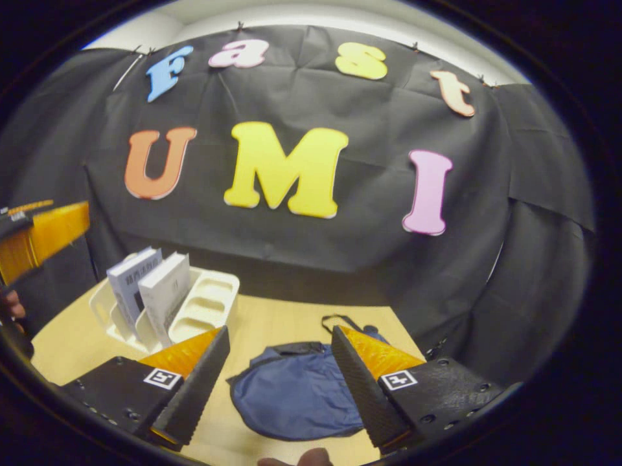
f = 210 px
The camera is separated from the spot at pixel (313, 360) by 0.425 metres.
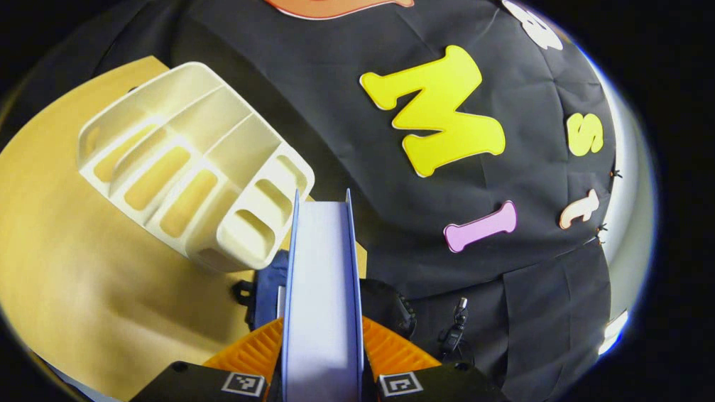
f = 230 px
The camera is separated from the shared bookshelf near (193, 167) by 0.360 metres.
